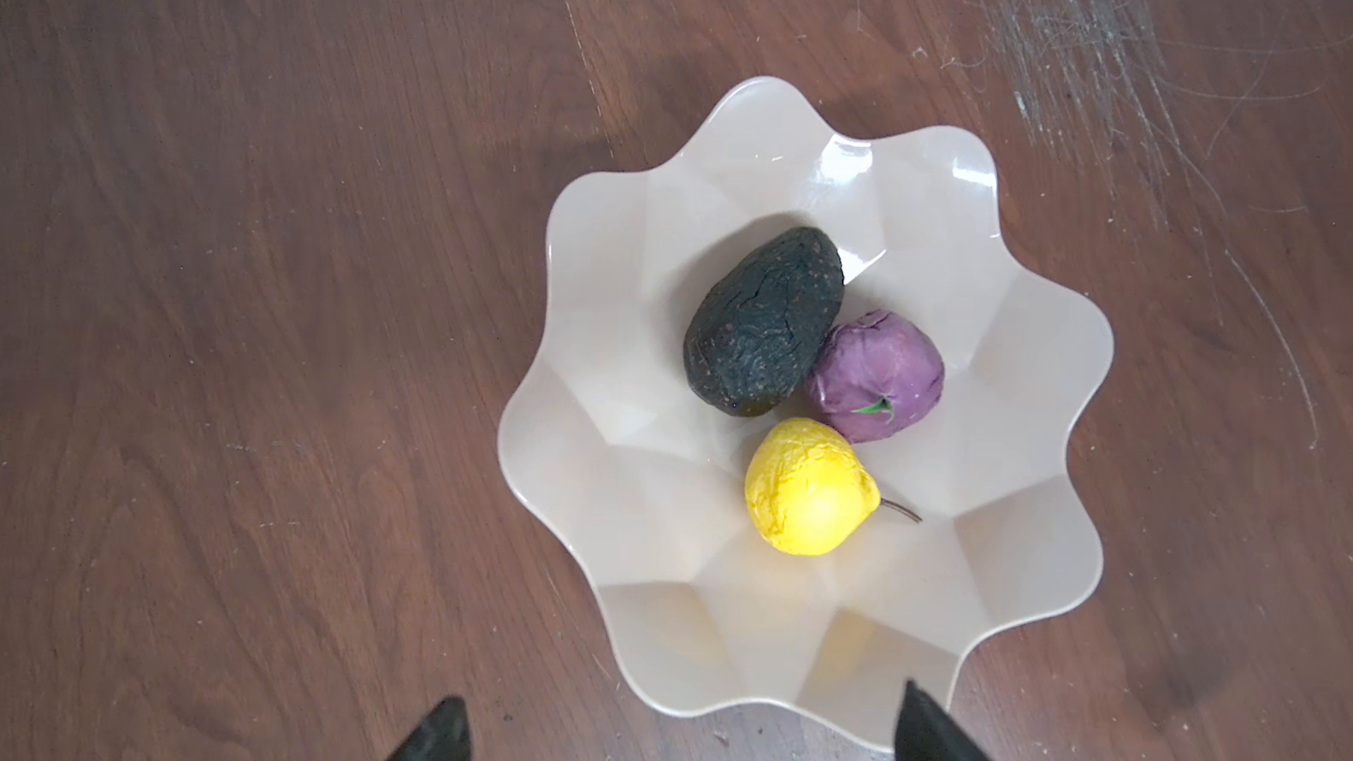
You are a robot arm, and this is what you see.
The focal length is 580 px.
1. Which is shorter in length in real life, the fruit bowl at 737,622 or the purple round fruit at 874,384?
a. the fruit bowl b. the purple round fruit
b. the purple round fruit
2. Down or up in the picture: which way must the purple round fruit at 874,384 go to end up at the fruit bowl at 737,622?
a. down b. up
a. down
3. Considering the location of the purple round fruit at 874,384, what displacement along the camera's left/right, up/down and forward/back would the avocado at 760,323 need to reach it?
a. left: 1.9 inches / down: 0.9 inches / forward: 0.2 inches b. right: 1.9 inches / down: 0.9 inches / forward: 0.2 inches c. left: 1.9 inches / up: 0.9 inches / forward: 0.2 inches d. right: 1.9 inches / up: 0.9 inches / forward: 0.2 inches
b. right: 1.9 inches / down: 0.9 inches / forward: 0.2 inches
